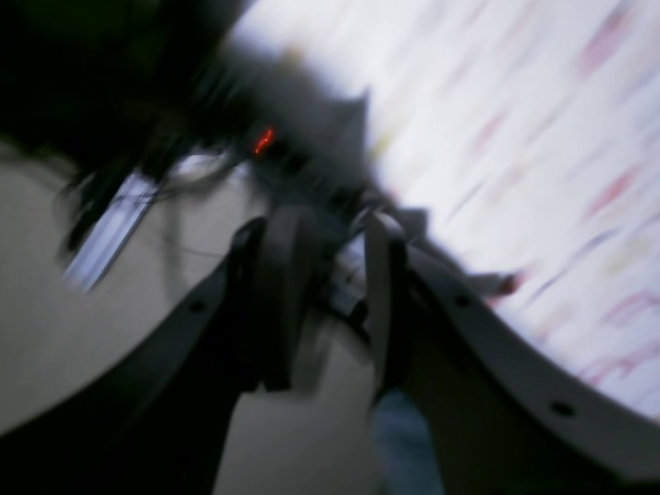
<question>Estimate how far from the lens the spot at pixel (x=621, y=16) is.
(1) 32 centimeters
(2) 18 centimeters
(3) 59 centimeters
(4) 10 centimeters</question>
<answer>(2)</answer>
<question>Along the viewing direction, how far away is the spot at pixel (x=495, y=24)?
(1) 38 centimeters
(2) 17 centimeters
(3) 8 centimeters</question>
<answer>(2)</answer>
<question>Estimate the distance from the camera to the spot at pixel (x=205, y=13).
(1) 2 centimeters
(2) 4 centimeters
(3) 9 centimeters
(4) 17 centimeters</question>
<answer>(4)</answer>
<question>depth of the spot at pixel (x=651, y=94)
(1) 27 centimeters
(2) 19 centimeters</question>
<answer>(2)</answer>
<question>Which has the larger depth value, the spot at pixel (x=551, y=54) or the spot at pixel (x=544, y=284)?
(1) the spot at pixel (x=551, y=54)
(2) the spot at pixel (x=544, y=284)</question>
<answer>(2)</answer>
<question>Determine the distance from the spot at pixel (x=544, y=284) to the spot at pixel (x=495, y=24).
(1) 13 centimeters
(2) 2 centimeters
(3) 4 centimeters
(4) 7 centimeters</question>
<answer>(1)</answer>
